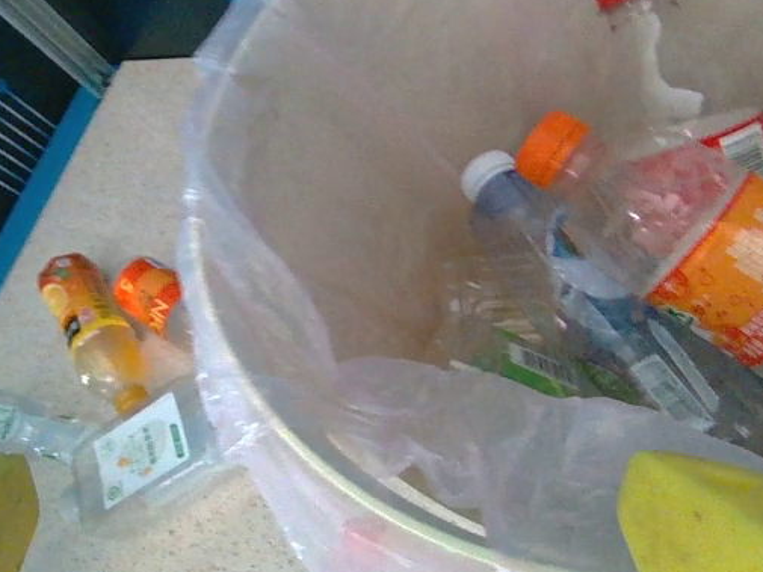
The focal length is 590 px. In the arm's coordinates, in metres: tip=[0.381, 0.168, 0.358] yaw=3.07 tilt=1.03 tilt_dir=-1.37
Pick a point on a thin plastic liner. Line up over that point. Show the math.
Thin plastic liner: pixel (393, 49)
Spot straight below the gripper: (417, 514)
Offset right in the picture ≈ -0.007 m
Offset up in the picture ≈ 0.206 m
Picture right, in the arm's axes = (cos(yaw), sin(yaw)) = (cos(3.07), sin(3.07)) = (-0.997, 0.072)
Picture up, in the arm's axes = (-sin(yaw), cos(yaw)) = (-0.072, -0.997)
Move = offset right * picture right + offset up * picture up = -0.007 * (-0.997, 0.072) + 0.206 * (-0.072, -0.997) = (-0.008, -0.206) m
Target = tip + move = (0.381, 0.168) + (-0.008, -0.206) = (0.373, -0.038) m
Length of the move = sqrt((-0.008)^2 + (-0.206)^2) = 0.206 m
Lined up to begin with (within 0.02 m)? 0.206 >= 0.02, so no
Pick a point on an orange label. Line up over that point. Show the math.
Orange label: pixel (735, 282)
Spot straight below the gripper: (417, 514)
Offset right in the picture ≈ 0.095 m
Offset up in the picture ≈ 0.075 m
Picture right, in the arm's axes = (cos(yaw), sin(yaw)) = (cos(3.07), sin(3.07)) = (-0.997, 0.072)
Picture up, in the arm's axes = (-sin(yaw), cos(yaw)) = (-0.072, -0.997)
Move = offset right * picture right + offset up * picture up = 0.095 * (-0.997, 0.072) + 0.075 * (-0.072, -0.997) = (-0.100, -0.068) m
Target = tip + move = (0.381, 0.168) + (-0.100, -0.068) = (0.281, 0.100) m
Length of the move = sqrt((-0.100)^2 + (-0.068)^2) = 0.121 m
Lined up to begin with (within 0.02 m)? 0.121 >= 0.02, so no
